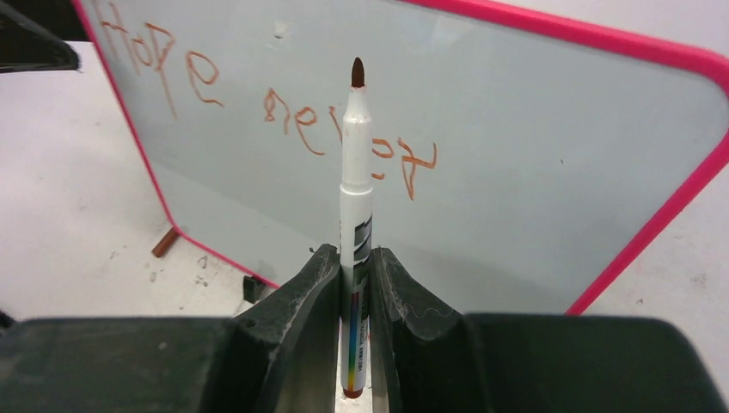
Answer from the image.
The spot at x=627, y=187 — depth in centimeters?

Approximately 15 centimetres.

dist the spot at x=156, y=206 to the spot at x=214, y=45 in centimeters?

It comes to 30 centimetres.

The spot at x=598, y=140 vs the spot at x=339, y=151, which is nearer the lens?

Going with the spot at x=598, y=140.

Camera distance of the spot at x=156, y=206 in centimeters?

Depth: 44 centimetres.

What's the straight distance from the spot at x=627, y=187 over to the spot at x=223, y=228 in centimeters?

I'd say 30 centimetres.

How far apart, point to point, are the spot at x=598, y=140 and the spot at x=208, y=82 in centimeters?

Just about 21 centimetres.

